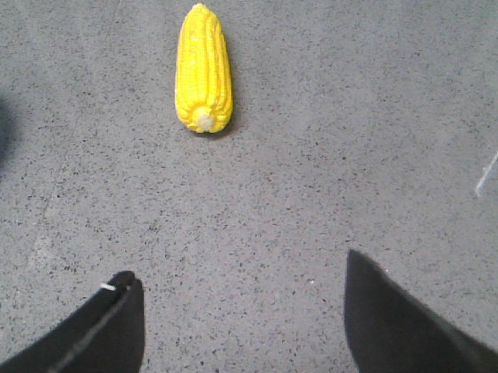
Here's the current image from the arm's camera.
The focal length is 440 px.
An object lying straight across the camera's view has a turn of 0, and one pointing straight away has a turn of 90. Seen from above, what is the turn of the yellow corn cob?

85 deg

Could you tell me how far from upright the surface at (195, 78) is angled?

85 deg

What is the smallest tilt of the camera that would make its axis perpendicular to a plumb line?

52 deg

